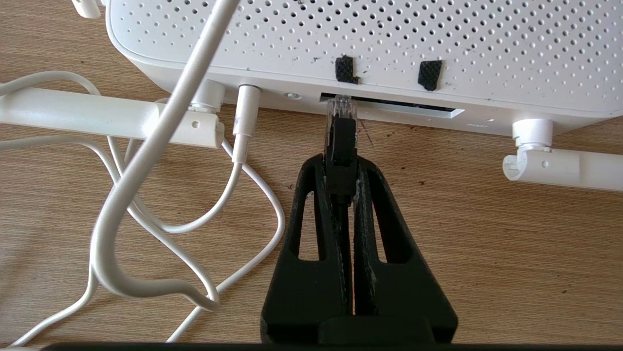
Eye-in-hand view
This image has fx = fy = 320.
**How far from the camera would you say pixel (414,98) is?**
13.2 cm

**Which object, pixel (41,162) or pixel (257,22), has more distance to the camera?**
Pixel (41,162)

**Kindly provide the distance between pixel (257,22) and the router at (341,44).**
3.6 cm

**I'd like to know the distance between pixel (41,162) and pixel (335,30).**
16.5 cm

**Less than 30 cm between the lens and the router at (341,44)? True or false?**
True

